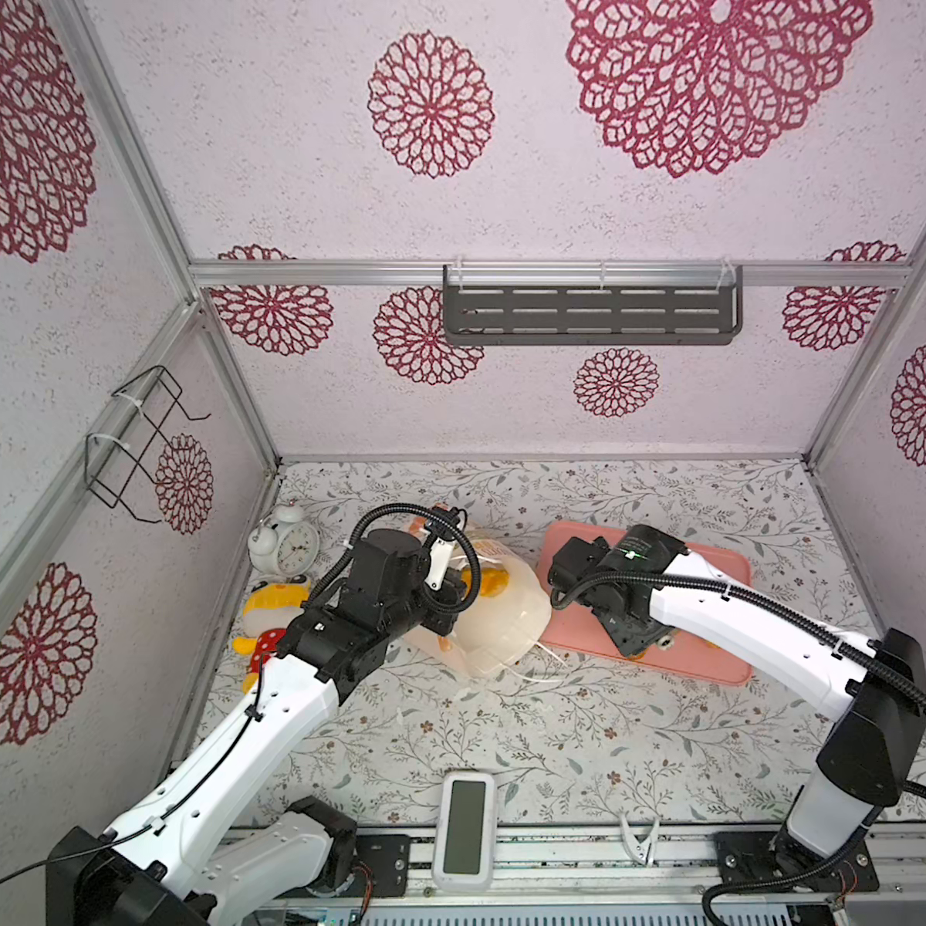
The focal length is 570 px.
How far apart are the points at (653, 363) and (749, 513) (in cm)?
35.6
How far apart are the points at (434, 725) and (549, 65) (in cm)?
93.1
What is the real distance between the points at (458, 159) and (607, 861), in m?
1.01
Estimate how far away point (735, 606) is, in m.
0.51
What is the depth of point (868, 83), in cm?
76.3
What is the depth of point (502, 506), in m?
1.17
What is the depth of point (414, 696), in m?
0.91
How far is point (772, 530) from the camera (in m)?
1.12
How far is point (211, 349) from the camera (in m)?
1.03
